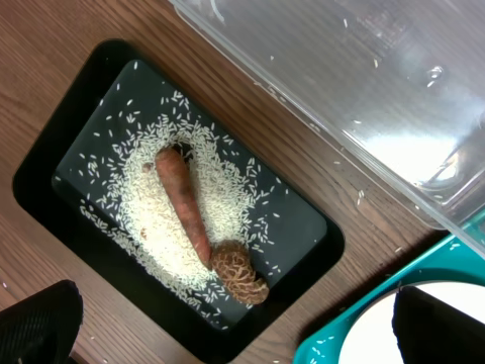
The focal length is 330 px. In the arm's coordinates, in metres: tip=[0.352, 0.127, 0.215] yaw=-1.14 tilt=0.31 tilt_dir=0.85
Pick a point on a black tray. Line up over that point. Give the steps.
Black tray: at (50, 196)
Where the gripper would land: (268, 180)
Offset right in the image ~ -0.230 m
Offset up in the image ~ -0.025 m
Image right, in the arm's axes = (cos(yaw), sin(yaw)) = (cos(-1.14), sin(-1.14)) = (0.418, -0.909)
Image up, in the arm's axes = (-sin(yaw), cos(yaw)) = (0.909, 0.418)
Move = offset right * image right + offset up * image up = -0.230 * (0.418, -0.909) + (-0.025) * (0.909, 0.418) = (-0.119, 0.199) m
Target = tip + move = (0.352, 0.127) + (-0.119, 0.199) = (0.233, 0.326) m
Length of the move = sqrt((-0.119)**2 + 0.199**2) = 0.232 m
Lined up already (within 0.02 m)? 0.232 >= 0.02, so no
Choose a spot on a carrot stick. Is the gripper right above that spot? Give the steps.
Carrot stick: at (171, 167)
Where the gripper would land: (268, 180)
Offset right in the image ~ -0.087 m
Offset up in the image ~ 0.012 m
Image right, in the arm's axes = (cos(yaw), sin(yaw)) = (cos(-1.14), sin(-1.14)) = (0.418, -0.909)
Image up, in the arm's axes = (-sin(yaw), cos(yaw)) = (0.909, 0.418)
Move = offset right * image right + offset up * image up = -0.087 * (0.418, -0.909) + 0.012 * (0.909, 0.418) = (-0.025, 0.084) m
Target = tip + move = (0.352, 0.127) + (-0.025, 0.084) = (0.327, 0.211) m
Length of the move = sqrt((-0.025)**2 + 0.084**2) = 0.088 m
Lined up (within 0.02 m)? 0.088 >= 0.02, so no
